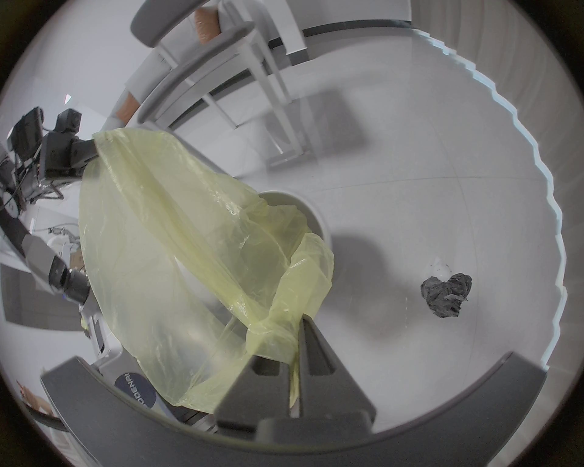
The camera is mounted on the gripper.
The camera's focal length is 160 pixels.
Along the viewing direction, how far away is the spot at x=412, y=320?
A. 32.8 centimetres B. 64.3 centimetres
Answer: A
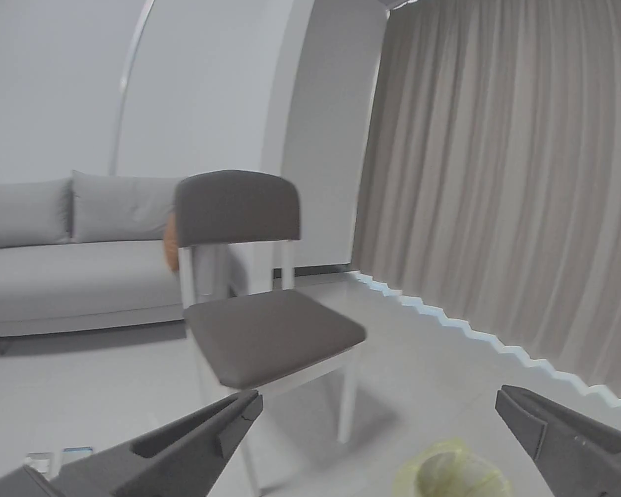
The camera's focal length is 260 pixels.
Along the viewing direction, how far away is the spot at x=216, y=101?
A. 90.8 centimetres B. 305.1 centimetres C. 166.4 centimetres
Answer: C
